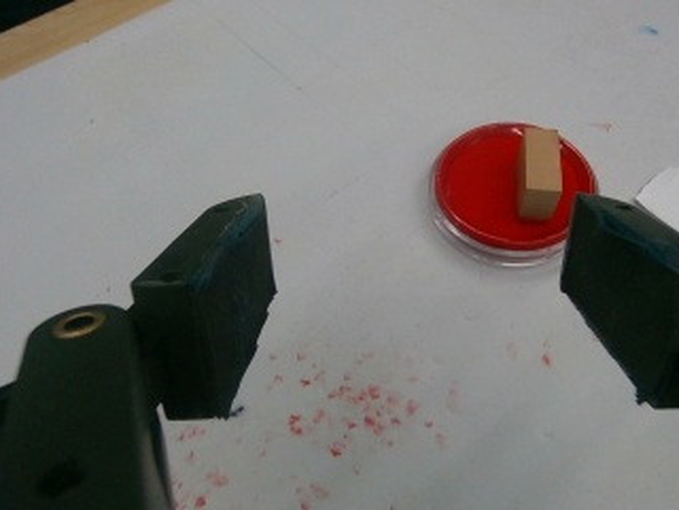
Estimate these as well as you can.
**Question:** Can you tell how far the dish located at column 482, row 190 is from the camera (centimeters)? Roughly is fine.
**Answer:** The camera is 22 cm from the dish located at column 482, row 190.

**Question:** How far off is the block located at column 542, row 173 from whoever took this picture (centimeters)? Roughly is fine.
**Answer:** Roughly 19 cm.

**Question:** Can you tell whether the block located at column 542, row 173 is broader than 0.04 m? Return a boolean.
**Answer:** false

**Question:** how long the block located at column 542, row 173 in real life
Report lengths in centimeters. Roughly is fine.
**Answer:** I'd put the block located at column 542, row 173 at 4 cm.

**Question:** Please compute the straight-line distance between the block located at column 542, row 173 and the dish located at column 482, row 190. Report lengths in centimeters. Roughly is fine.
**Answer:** approx 3 cm

